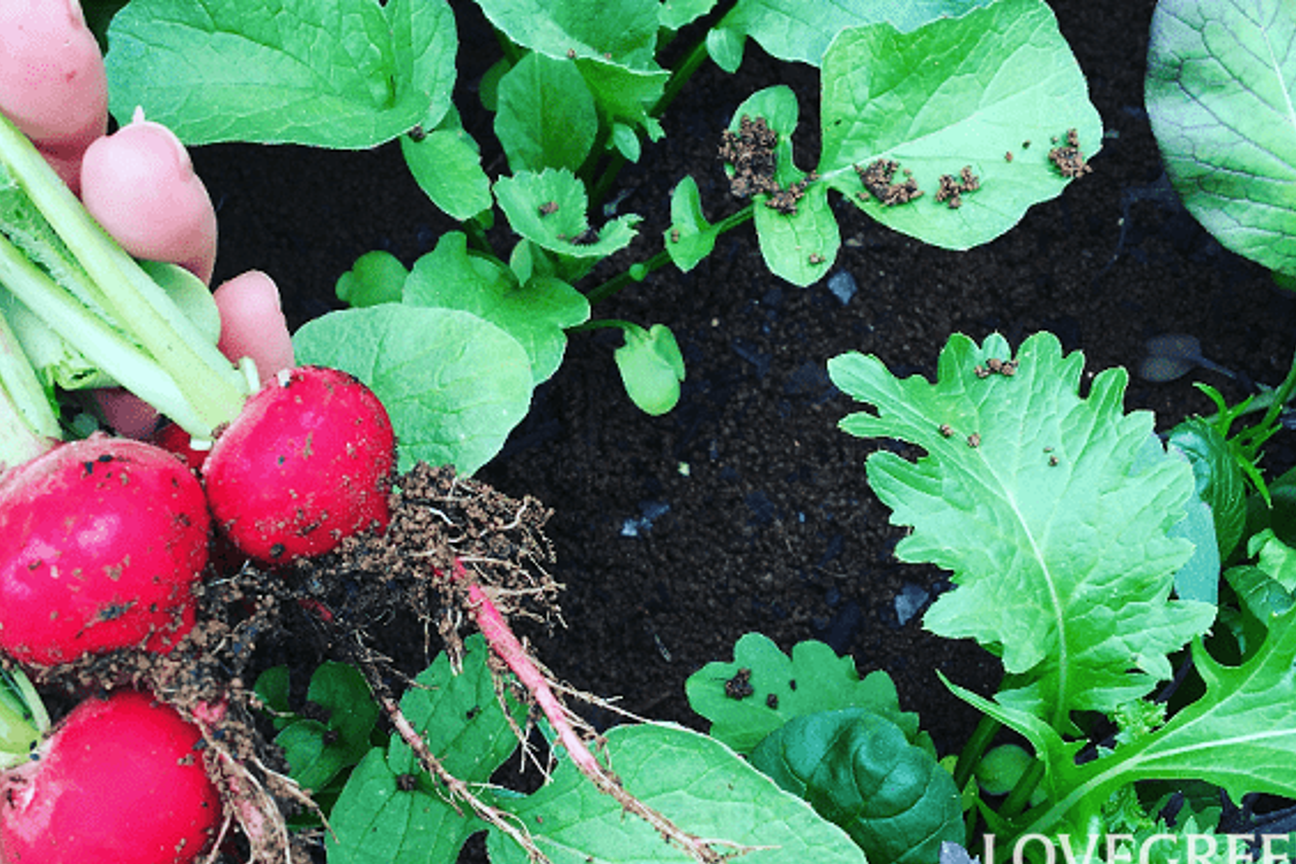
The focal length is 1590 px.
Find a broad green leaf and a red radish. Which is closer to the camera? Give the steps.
Broad green leaf: pixel (1037, 518), depth ≈ 19.9 cm
Red radish: pixel (86, 552), depth ≈ 17.7 cm
Depths: 17.7 < 19.9
Closer: red radish
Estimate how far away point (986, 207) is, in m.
0.22
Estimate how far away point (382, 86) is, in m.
0.22
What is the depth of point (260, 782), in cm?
18.7
